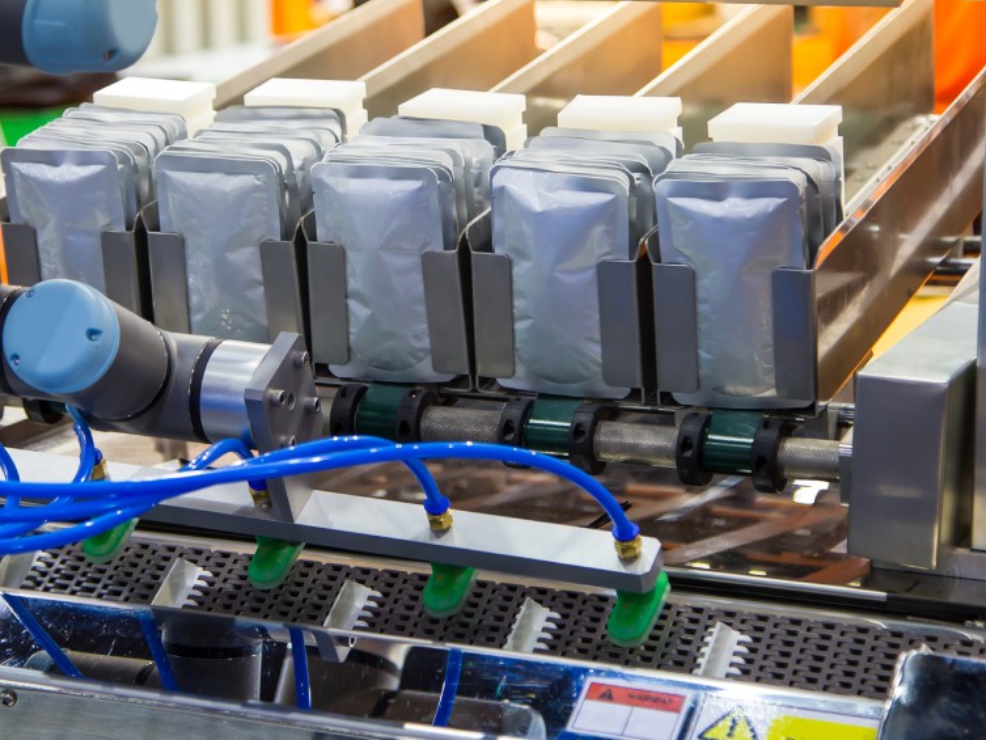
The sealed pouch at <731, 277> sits 1.8 m from the camera.
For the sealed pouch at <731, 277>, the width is 0.1 m.
